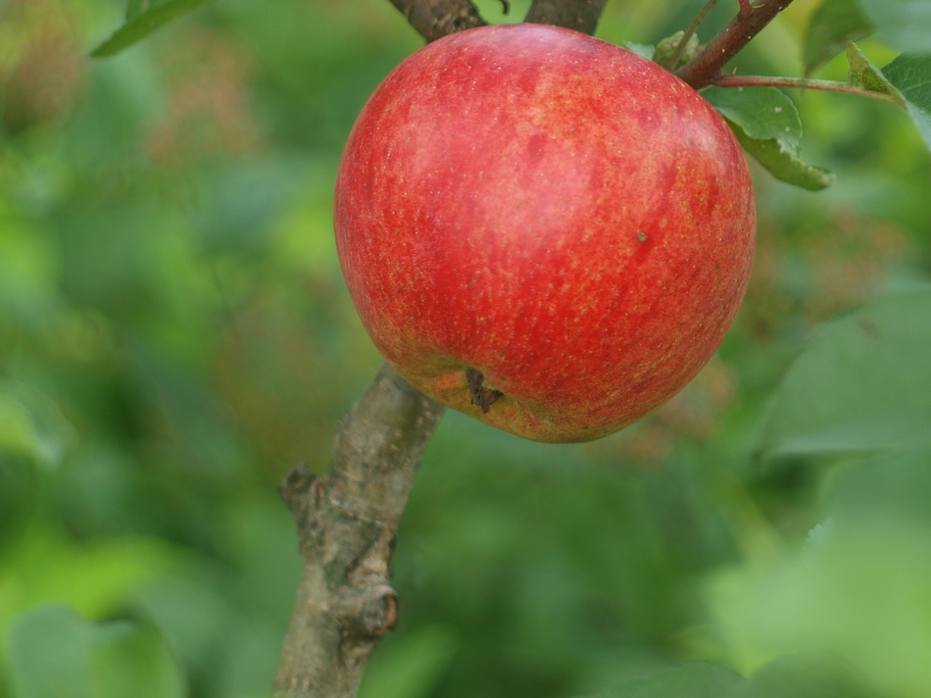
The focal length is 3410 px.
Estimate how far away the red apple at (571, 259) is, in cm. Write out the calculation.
Edges: (333, 227), (756, 227)
Physical span ~ 6.4 cm
Span in the image = 756 - 333 = 423 px
Distance from the camera = focal length * physical span / span in the image = 3410 * 6.4 / 423 = 51.6 cm
